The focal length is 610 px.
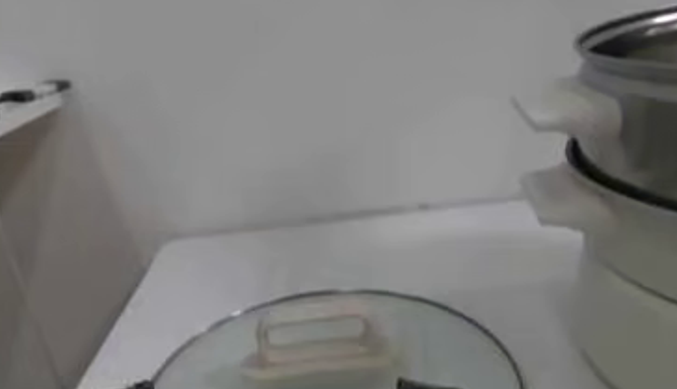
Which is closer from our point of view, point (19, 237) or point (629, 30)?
point (629, 30)

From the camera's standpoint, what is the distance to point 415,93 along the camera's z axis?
72.9 centimetres

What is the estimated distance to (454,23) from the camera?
70.5 centimetres

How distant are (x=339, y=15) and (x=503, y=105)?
21.0 cm

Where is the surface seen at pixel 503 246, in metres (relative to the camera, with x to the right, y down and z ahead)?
(0.164, 0.055, 0.650)

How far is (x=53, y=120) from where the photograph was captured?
0.737 meters

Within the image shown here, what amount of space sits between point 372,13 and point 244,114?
0.183m

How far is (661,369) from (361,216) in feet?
1.428

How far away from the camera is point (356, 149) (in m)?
0.748

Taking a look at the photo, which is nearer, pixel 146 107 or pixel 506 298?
pixel 506 298

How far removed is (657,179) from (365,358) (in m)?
0.210

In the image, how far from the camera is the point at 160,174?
0.759 m

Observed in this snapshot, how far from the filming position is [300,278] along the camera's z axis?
2.071ft

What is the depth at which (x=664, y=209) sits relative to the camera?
34.1cm

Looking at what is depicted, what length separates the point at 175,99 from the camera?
0.731 metres

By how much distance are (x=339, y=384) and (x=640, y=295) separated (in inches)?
8.18

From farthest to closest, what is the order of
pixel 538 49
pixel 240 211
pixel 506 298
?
1. pixel 240 211
2. pixel 538 49
3. pixel 506 298

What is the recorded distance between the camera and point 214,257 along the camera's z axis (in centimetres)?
70.6

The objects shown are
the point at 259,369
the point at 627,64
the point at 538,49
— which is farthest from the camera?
the point at 538,49

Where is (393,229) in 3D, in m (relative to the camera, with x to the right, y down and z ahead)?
(0.060, 0.042, 0.723)

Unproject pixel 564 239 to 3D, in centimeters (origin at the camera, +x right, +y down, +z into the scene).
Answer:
(22.3, 4.7, 65.2)

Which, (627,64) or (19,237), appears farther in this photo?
(19,237)

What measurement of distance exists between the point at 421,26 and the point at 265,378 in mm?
428
